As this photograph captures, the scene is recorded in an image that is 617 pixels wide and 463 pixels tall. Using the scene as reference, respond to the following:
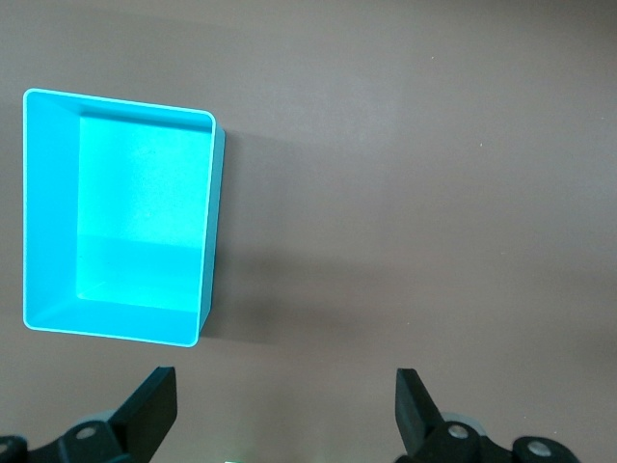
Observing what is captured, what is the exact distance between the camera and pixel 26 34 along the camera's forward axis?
0.53 metres

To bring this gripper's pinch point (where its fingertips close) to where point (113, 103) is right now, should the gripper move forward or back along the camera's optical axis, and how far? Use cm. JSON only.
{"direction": "forward", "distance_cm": 29.7}

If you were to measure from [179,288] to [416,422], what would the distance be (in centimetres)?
53.9

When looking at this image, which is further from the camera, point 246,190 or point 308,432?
point 308,432

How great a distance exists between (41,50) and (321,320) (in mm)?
581

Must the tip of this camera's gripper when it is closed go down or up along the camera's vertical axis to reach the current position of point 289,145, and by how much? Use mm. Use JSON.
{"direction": "up", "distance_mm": 199}

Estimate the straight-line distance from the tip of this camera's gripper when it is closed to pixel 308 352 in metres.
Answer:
0.48

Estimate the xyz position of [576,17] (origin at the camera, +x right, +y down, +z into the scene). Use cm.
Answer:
(38.2, -31.5, 53.7)

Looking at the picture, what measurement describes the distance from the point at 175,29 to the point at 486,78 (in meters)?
0.46

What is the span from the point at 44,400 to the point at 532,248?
0.86m

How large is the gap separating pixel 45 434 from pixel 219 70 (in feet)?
2.23

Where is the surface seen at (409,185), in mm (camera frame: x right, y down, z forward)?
(151, -77, 578)

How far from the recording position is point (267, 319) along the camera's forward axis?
613mm

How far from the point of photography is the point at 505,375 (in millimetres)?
637

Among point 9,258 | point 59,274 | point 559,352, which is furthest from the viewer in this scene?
point 559,352

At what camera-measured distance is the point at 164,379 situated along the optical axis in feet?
0.45

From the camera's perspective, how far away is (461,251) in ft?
1.96

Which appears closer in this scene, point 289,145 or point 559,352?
point 289,145

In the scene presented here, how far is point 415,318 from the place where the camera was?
2.023ft

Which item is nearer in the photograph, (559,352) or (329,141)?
(329,141)

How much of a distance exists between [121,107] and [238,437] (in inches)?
22.07

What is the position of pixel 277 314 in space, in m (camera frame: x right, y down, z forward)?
(-0.056, 0.130, 0.612)

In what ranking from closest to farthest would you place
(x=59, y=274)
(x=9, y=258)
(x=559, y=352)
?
(x=59, y=274)
(x=9, y=258)
(x=559, y=352)

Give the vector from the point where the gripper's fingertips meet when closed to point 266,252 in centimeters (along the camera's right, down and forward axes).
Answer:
(-6.1, -3.6, 42.9)

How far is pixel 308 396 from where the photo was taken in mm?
640

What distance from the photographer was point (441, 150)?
56.9 cm

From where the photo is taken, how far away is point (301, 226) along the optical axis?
1.925 feet
